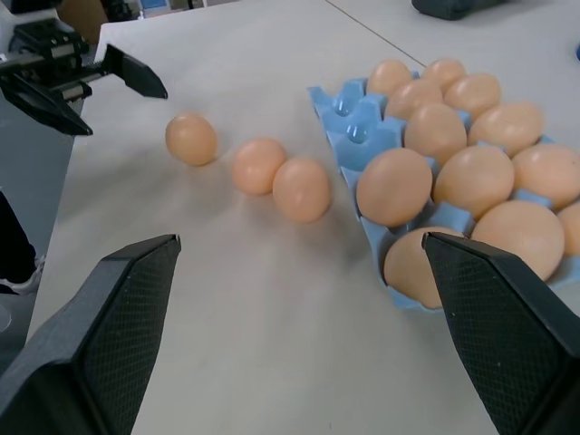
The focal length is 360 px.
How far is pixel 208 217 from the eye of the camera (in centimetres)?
27.1

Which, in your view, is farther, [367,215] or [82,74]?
[82,74]

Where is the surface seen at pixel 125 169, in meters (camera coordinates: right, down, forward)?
(-0.142, -0.045, 0.322)

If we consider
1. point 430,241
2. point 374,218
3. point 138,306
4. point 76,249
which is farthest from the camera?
point 76,249

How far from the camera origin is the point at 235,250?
24.5 cm

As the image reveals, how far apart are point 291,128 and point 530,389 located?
305 millimetres

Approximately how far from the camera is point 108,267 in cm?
7.3

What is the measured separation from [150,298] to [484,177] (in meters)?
0.18

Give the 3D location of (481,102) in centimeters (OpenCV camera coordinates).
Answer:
(13.8, -8.1, 24.7)

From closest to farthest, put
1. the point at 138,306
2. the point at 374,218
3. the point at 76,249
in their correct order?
the point at 138,306 → the point at 374,218 → the point at 76,249

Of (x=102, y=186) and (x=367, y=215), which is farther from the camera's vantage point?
(x=102, y=186)

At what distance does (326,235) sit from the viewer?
243 mm

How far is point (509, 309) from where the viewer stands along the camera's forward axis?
2.62 inches

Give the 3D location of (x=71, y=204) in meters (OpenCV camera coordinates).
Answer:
(-0.173, -0.012, 0.291)

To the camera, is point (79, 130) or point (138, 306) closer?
point (138, 306)

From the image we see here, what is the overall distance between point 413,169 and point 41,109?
26.0cm

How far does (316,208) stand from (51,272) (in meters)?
0.18

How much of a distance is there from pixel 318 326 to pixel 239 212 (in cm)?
11.2

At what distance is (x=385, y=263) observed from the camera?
18.0 centimetres

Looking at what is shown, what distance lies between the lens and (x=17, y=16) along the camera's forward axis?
10.46 inches

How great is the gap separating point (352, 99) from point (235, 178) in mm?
139

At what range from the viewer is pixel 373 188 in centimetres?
18.7

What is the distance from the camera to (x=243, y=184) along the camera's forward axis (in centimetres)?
24.2
